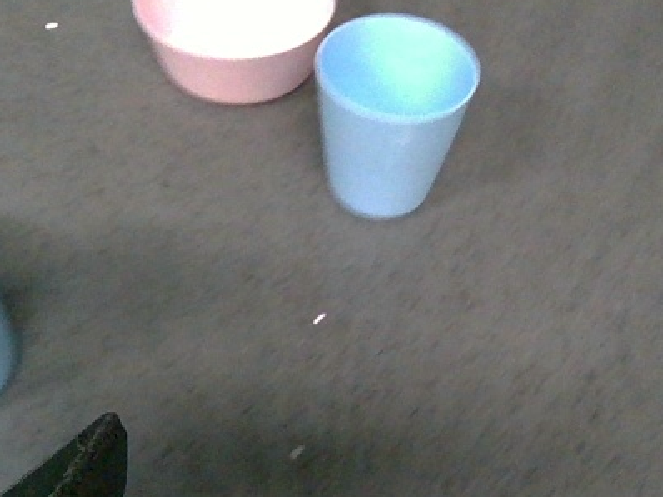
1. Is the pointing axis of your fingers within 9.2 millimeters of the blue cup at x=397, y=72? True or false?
False
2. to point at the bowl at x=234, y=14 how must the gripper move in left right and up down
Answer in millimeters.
83 to the left and 2 up
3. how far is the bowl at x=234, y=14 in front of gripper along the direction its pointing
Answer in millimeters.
395
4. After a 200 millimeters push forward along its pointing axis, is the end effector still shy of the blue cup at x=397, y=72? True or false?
True
